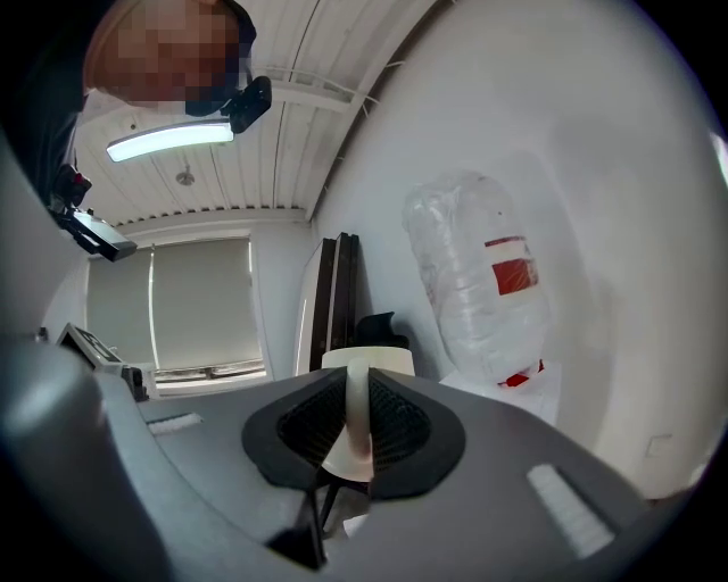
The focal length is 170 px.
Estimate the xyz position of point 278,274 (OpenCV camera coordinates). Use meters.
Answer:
(-1.109, -0.115, 2.164)

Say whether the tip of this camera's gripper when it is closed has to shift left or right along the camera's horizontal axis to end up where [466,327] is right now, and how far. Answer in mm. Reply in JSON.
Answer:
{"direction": "right", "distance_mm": 213}

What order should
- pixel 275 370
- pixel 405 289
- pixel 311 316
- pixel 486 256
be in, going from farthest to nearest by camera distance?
pixel 275 370
pixel 311 316
pixel 405 289
pixel 486 256

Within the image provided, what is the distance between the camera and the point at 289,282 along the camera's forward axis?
2.20m

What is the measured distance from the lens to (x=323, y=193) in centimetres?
207.0

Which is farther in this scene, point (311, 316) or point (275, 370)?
point (275, 370)

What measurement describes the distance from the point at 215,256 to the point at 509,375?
293.4 centimetres

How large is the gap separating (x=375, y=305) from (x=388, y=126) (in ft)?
4.28

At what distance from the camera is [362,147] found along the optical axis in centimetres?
124.8

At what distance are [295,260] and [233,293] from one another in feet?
3.17

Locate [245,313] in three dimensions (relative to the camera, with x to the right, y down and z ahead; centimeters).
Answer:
(-155.4, 40.6, 203.1)

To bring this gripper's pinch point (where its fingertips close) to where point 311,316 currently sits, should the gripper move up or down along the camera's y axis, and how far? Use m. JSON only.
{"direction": "down", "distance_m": 0.205}

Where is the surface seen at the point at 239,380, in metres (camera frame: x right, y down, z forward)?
(-1.570, 1.261, 1.767)

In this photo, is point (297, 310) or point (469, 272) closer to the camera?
point (469, 272)

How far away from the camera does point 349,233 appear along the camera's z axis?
60.71 inches

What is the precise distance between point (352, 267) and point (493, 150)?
1119 millimetres

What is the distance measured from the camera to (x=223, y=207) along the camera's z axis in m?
1.86

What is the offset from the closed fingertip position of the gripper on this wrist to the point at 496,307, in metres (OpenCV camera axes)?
(0.240, -0.011, 0.141)

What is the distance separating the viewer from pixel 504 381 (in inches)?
9.12

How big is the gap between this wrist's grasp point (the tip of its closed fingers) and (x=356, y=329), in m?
1.07

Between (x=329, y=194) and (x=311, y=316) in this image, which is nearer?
(x=311, y=316)

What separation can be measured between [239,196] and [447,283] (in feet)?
8.40

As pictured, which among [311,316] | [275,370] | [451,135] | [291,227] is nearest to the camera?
[451,135]

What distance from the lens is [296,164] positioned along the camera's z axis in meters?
1.65

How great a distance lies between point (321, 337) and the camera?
1180 mm

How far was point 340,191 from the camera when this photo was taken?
1.65m

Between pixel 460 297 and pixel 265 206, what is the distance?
2.68 meters
